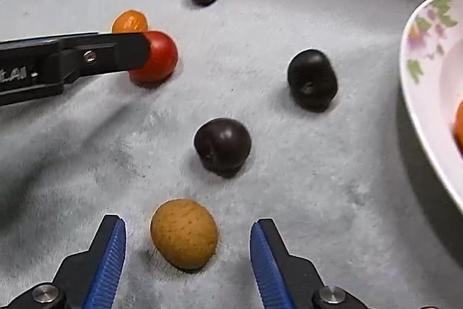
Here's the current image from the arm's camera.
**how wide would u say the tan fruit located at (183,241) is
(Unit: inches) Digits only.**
1.1

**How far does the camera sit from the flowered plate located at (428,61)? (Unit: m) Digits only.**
0.137

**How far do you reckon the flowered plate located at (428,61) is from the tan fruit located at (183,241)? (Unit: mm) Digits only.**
139

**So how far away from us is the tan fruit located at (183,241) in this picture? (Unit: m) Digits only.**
0.125

